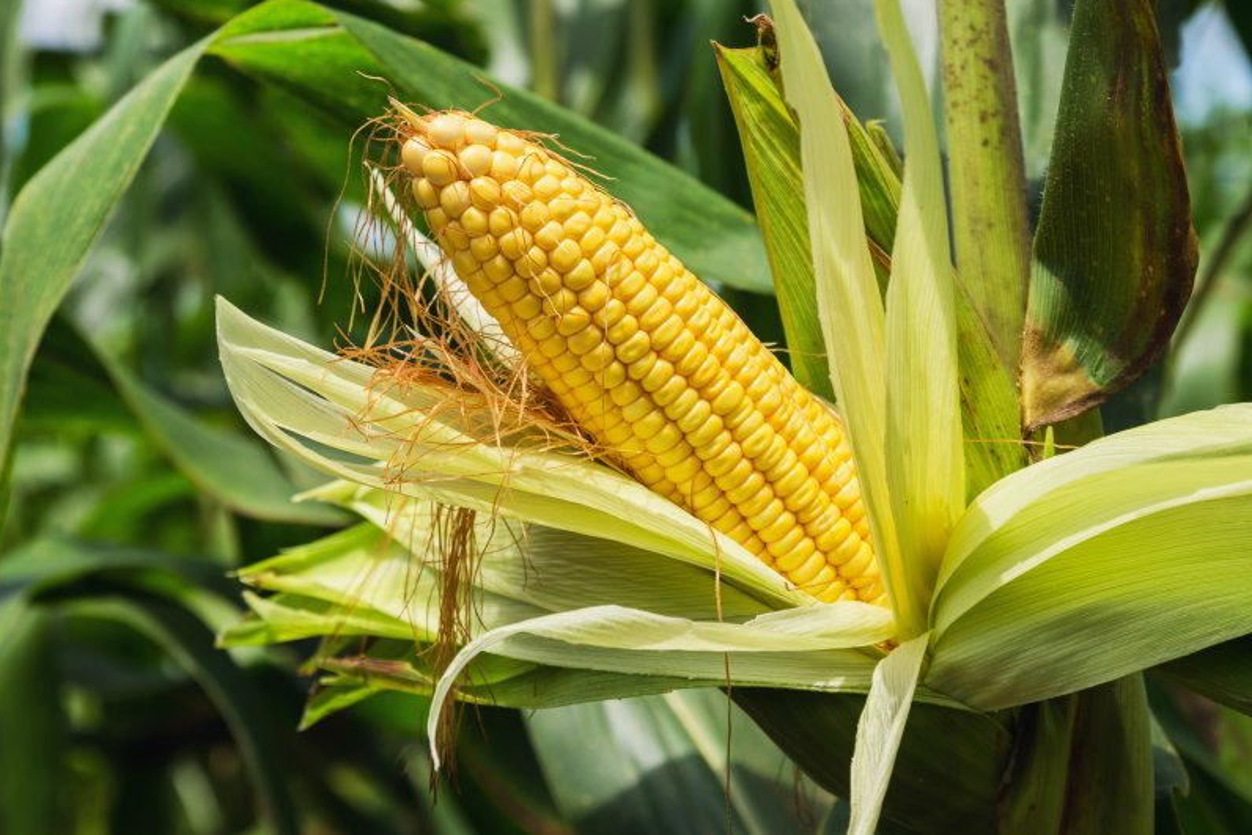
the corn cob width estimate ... 0.047 m
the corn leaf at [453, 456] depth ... 0.447 m
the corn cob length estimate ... 0.174 m
